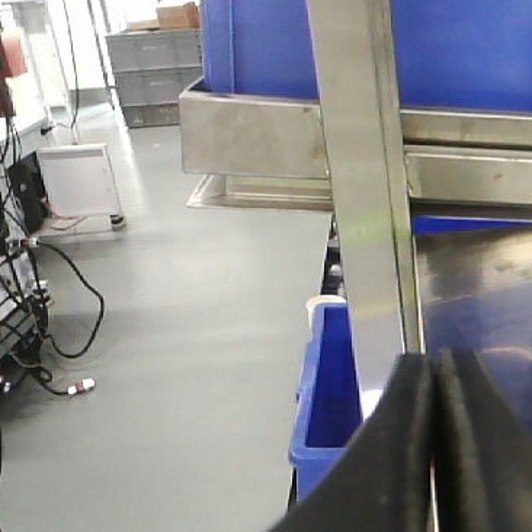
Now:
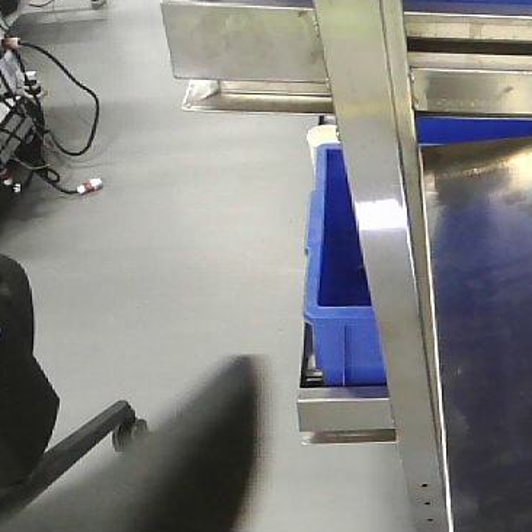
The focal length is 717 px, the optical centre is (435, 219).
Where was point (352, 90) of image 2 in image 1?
[349, 171]
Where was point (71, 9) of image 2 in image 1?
[92, 231]
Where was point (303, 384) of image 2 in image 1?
out of view
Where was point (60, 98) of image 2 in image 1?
[66, 307]
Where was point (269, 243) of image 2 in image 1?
[260, 441]
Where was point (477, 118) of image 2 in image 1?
[470, 207]
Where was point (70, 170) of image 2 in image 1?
[64, 373]
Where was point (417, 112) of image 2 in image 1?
[412, 200]
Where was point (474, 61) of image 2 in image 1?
[465, 151]
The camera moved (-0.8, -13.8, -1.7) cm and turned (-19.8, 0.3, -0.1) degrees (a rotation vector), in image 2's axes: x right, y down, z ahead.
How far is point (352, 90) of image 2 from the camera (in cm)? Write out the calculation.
Same point in image 1: (349, 171)
Lens distortion: small
Without the rotation = (349, 171) rotated by (19.8, -0.3, 0.1) degrees = (338, -95)
Disparity in y = -95 - 90 = -185 px
Pixels from centre = -95 - 219 = -314 px
Depth = (focal length × move down - pixels from centre × move ahead) / disparity = (717 × (-13.8) - (-314) × (-1.7)) / (-185) = (-9894.6 - 533.8) / (-185) = -10428.4 / (-185) = 56.4 cm
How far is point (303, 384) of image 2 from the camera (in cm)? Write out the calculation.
Same point in image 1: out of view, so can't triangulate
Estimated depth ≈ 96.8 cm
